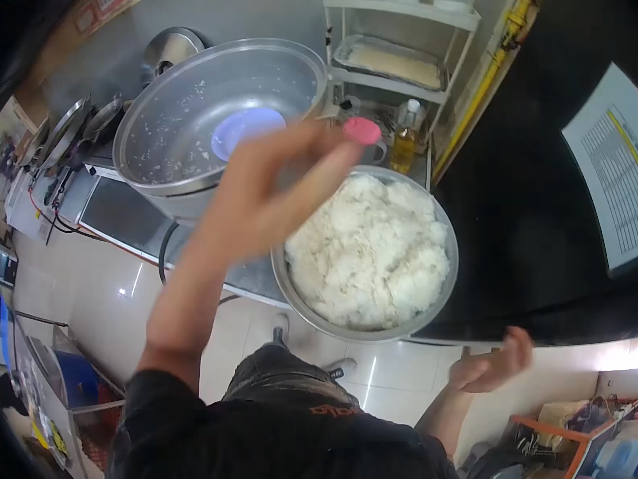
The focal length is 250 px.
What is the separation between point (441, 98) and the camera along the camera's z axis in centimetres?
53.4

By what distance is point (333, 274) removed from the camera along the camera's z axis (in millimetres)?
412

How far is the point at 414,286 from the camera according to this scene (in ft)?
1.277

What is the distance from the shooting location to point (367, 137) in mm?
645

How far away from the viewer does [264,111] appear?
24.49 inches

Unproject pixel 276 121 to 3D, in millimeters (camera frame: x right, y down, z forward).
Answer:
(-122, -326, 621)

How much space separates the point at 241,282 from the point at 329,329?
354 mm

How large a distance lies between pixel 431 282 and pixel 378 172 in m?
0.258

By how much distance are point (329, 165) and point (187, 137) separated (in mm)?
657

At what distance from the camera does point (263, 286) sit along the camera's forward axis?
0.673 metres

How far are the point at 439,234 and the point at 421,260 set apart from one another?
90mm

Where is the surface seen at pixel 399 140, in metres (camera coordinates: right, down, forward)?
(0.229, -0.290, 0.644)

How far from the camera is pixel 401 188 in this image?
1.463 ft

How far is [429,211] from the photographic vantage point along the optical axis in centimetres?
45.3

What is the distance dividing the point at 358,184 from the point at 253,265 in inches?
14.70

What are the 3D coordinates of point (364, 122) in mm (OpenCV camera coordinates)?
(122, -334, 636)

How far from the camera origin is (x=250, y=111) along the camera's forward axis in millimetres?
627
